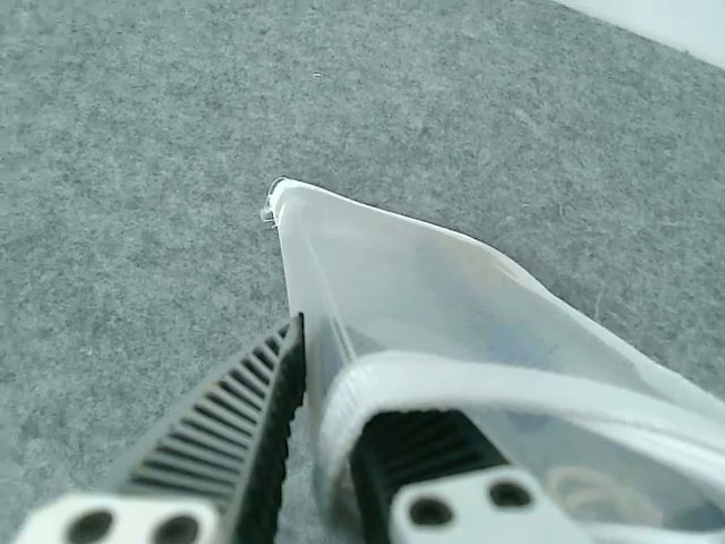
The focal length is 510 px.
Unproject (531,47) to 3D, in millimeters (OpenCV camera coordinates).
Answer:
(124, -166, 375)

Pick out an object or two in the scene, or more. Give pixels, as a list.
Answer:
- pouch (431, 295)

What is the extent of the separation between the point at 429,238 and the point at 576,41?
0.212m

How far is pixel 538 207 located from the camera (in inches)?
12.87

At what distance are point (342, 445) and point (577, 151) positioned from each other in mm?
316

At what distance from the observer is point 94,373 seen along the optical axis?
250 mm

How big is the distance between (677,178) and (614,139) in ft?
0.167

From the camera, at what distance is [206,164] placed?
29.8 cm

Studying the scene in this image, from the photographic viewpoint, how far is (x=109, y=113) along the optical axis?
299mm

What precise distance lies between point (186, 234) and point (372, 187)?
11.1 centimetres

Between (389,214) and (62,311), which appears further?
(389,214)

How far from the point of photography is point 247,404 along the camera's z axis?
0.102 meters

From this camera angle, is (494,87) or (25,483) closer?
(25,483)

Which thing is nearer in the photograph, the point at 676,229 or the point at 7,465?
the point at 7,465

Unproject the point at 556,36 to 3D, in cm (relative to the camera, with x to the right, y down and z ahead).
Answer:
(14.6, -17.7, 38.3)

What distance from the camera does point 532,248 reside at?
31.6 cm

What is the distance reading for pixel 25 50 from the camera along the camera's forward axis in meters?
0.305

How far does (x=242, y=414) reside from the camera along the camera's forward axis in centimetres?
9.8
